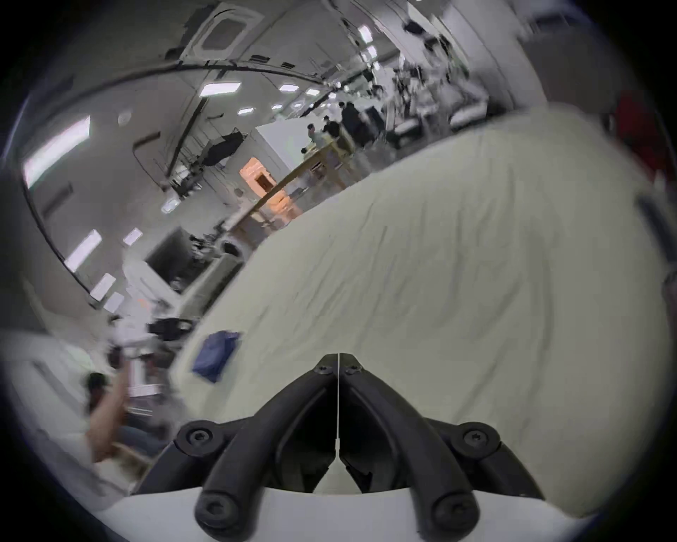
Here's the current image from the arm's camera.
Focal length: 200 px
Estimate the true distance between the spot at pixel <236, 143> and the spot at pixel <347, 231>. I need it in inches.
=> 306 in
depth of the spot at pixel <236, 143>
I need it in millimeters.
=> 5708 mm
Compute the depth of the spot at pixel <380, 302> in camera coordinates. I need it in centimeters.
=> 31 cm
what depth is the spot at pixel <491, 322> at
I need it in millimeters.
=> 182 mm
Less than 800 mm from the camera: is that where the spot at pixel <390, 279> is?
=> yep
